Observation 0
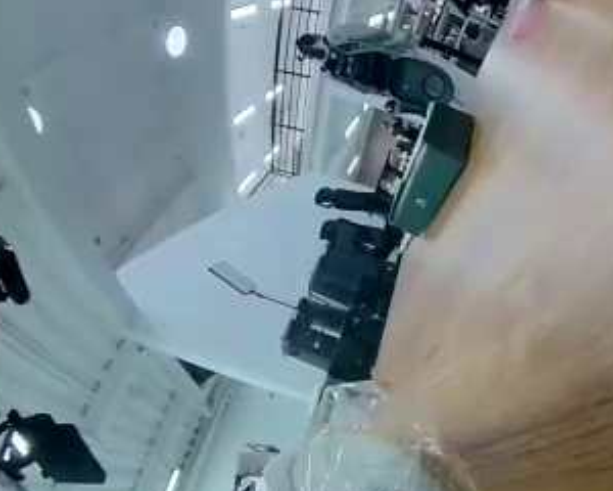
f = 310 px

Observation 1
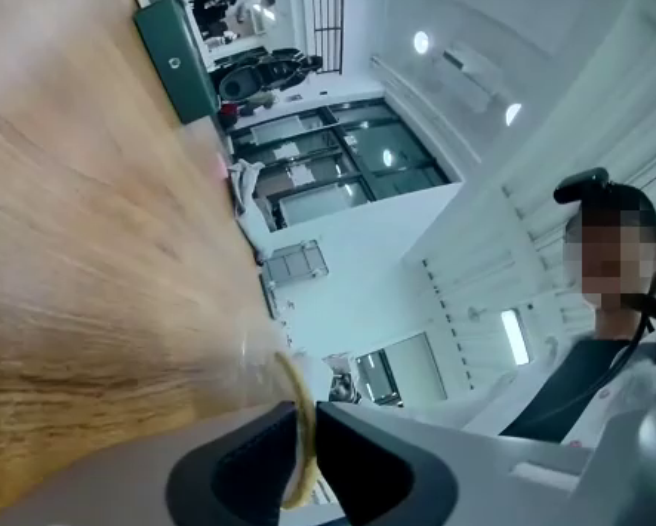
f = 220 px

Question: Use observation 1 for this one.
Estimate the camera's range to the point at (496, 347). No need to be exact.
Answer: Judging by eye, the point at (496, 347) is 2.21 m from the camera.

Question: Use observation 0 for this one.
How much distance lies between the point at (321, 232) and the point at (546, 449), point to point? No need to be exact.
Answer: The estimated distance from the point at (546, 449) to the point at (321, 232) is 3.57 m.

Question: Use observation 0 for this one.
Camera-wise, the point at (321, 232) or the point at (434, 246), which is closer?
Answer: Comparing the point at (321, 232) with the point at (434, 246), the nearer to the camera is the point at (434, 246).

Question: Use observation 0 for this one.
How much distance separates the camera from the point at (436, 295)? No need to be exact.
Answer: Judging by eye, the point at (436, 295) is 0.39 m from the camera.

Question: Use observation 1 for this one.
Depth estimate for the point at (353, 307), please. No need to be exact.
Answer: Along the camera's viewing axis, the point at (353, 307) is 3.25 m out.

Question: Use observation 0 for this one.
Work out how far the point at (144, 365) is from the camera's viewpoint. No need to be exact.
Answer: From where the picture was taken, the point at (144, 365) is about 3.12 m away.

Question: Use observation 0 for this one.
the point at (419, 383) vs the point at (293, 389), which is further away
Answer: When the point at (419, 383) and the point at (293, 389) are compared by camera distance, the farther is the point at (293, 389).

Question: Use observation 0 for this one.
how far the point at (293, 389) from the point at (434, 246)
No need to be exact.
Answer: The real-world distance between the point at (293, 389) and the point at (434, 246) is approximately 2.04 m.

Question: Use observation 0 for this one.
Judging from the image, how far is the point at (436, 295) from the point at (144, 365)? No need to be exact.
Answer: Between the point at (436, 295) and the point at (144, 365), the distance is 3.57 m.

